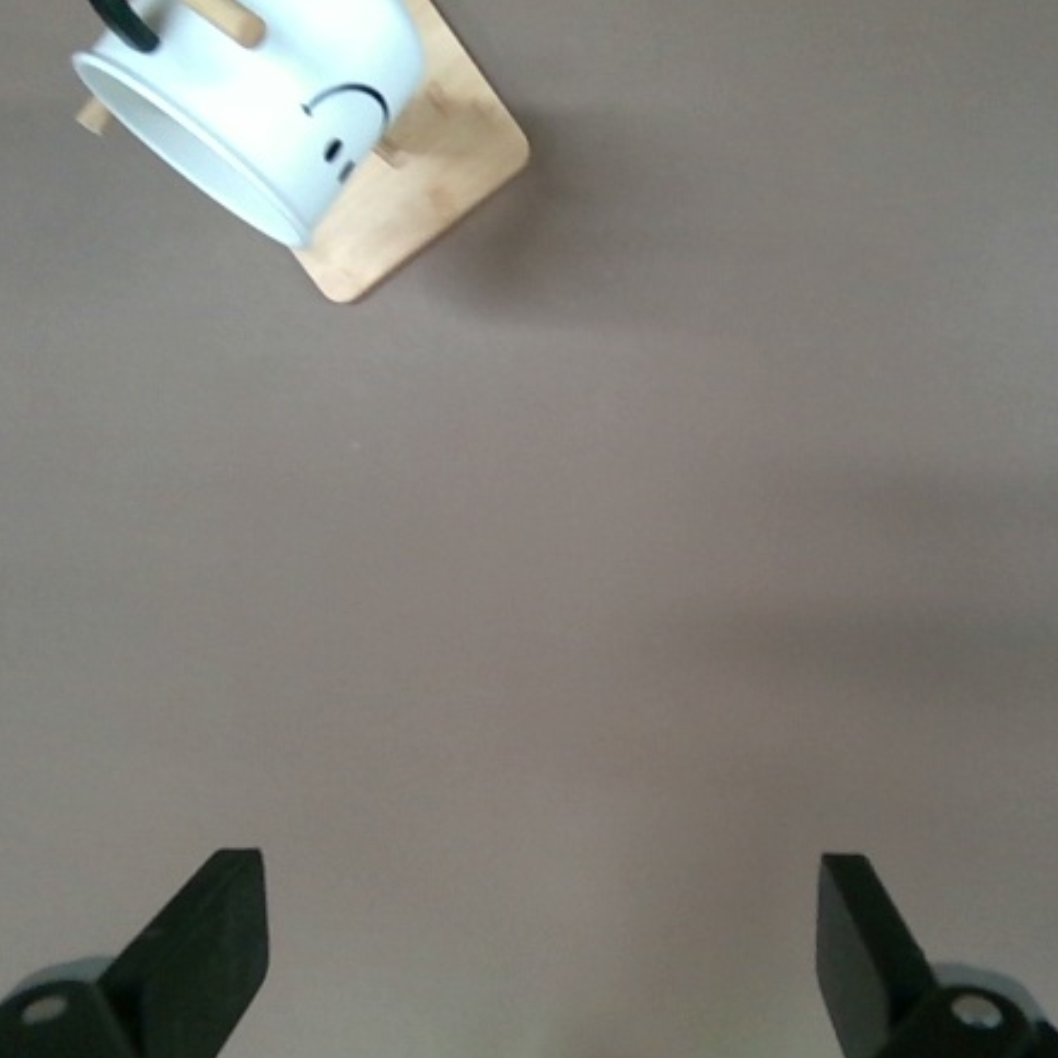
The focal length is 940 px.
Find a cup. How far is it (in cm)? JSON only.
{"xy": [269, 126], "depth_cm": 31.1}
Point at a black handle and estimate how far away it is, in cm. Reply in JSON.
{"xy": [129, 20], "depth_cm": 28.9}
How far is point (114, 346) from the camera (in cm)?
62.6
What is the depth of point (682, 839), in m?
0.666
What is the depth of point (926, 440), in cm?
60.1
